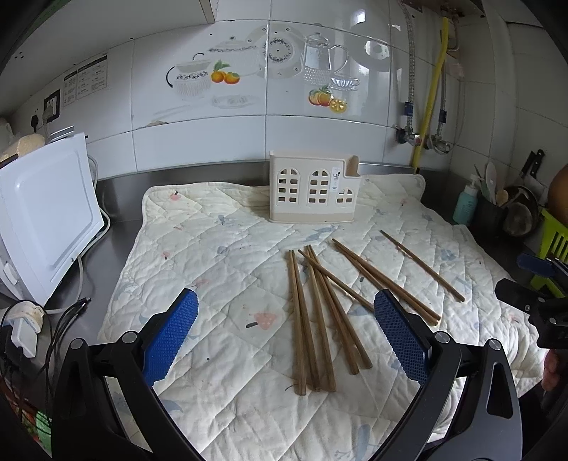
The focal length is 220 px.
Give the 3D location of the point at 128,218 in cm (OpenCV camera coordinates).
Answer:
(-42.0, -2.9, 47.4)

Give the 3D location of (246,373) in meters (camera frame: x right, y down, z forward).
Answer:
(-0.040, 0.146, 0.185)

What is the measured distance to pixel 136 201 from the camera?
0.462m

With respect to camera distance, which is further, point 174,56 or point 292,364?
point 174,56

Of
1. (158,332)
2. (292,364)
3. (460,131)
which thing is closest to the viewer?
(158,332)

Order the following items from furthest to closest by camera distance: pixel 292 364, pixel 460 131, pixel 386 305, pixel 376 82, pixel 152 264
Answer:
pixel 460 131 → pixel 376 82 → pixel 152 264 → pixel 292 364 → pixel 386 305

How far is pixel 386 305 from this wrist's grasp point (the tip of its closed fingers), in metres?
0.061

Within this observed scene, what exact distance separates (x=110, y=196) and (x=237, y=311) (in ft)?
1.585

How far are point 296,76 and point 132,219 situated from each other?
1.780 feet

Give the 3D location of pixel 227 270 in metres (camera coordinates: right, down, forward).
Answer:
(-0.090, 0.063, 0.324)

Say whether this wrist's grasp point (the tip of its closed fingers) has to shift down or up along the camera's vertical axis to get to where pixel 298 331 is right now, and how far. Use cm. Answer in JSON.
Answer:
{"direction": "down", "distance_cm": 8.2}

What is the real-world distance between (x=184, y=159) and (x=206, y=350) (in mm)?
422

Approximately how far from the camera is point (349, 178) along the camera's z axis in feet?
1.403

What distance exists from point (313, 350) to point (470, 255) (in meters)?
0.416

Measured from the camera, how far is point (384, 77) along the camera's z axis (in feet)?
1.429

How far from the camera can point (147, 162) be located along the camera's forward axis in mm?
439

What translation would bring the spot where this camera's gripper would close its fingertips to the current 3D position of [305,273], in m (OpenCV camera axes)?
(0.030, 0.032, 0.196)

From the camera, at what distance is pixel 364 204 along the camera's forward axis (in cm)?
56.0

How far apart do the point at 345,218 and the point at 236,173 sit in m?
0.266

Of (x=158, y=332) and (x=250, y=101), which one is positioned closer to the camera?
(x=158, y=332)

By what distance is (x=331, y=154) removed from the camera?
474 millimetres

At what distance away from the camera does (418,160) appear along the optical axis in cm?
55.8

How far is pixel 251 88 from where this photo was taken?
409mm

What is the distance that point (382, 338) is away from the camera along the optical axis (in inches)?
8.74

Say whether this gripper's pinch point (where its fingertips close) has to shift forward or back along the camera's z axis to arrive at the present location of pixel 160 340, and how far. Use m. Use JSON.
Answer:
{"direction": "back", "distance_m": 0.063}

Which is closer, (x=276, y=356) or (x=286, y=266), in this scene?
(x=276, y=356)

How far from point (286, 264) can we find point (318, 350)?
156mm
